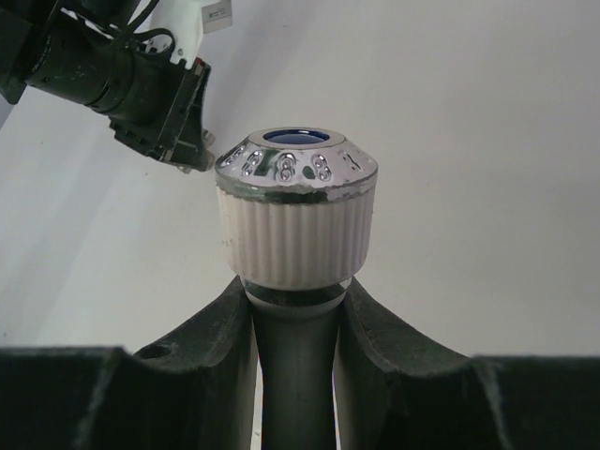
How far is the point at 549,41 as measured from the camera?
1.299ft

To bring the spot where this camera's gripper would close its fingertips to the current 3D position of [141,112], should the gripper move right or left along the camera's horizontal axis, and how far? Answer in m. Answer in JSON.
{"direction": "left", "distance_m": 0.135}

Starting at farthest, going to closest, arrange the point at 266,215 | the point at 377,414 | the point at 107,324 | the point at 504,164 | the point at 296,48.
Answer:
the point at 296,48 > the point at 107,324 > the point at 504,164 > the point at 266,215 > the point at 377,414

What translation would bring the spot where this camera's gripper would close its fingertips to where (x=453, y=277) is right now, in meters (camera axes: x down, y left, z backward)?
(0.028, -0.133, -0.196)

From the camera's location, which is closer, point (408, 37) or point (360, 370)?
point (360, 370)

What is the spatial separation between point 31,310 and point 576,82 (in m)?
0.642

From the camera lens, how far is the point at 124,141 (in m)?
0.375

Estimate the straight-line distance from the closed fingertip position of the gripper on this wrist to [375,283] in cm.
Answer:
23.0

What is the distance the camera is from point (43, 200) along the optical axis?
557 millimetres

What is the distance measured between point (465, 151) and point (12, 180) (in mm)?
621

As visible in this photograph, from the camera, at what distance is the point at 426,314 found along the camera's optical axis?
342 millimetres

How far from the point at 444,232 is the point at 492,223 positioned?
4.1 cm

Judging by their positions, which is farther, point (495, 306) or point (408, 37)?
point (408, 37)

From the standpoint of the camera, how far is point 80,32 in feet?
0.913

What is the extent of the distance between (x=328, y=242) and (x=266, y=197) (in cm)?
1.7

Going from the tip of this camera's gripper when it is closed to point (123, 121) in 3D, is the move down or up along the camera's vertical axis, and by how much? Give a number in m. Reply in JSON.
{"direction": "up", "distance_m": 0.109}

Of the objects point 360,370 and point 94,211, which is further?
point 94,211

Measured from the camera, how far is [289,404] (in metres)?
0.108

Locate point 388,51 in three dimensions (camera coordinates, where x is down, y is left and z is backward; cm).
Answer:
(-19.7, -10.0, -45.7)

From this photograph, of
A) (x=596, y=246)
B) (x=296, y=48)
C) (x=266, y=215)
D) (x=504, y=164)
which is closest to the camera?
(x=266, y=215)

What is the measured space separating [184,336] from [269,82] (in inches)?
18.08

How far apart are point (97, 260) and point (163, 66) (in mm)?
258

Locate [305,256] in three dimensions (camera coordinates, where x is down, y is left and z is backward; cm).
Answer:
(0.7, -0.1, -8.8)

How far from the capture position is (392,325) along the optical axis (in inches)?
3.53

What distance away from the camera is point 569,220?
332 mm

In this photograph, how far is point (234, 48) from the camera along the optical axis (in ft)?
1.779

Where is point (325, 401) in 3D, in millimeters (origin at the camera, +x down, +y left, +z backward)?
(48, -7, -110)
